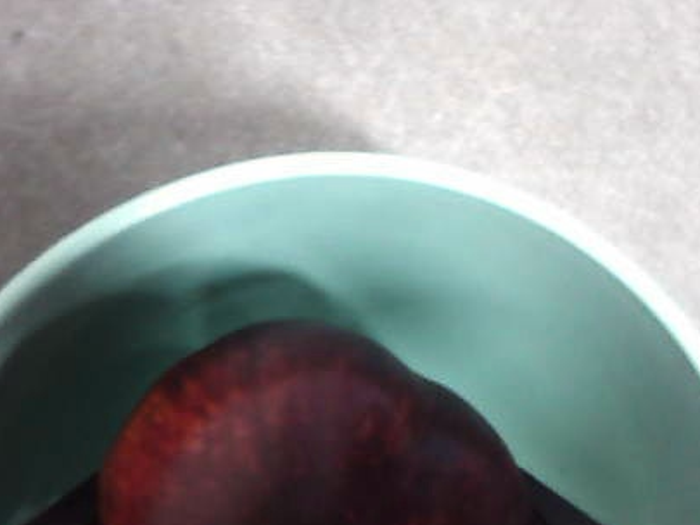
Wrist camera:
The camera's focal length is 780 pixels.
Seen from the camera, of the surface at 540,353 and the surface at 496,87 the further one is the surface at 496,87.
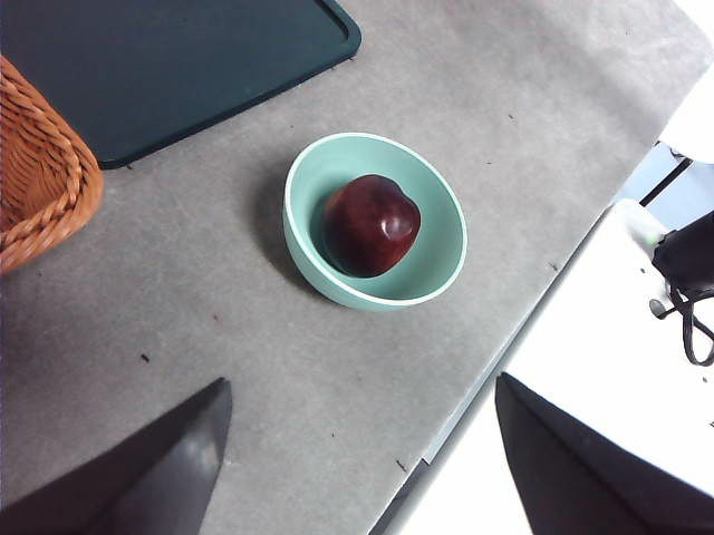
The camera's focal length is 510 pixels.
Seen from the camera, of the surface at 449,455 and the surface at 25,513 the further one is the surface at 449,455.
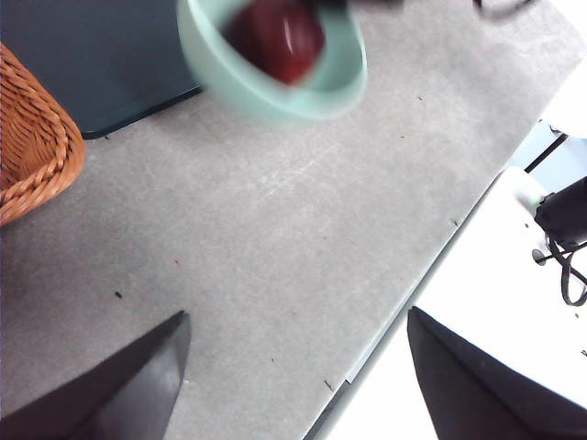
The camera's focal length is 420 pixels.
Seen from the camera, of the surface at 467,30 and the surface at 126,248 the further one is the surface at 467,30.
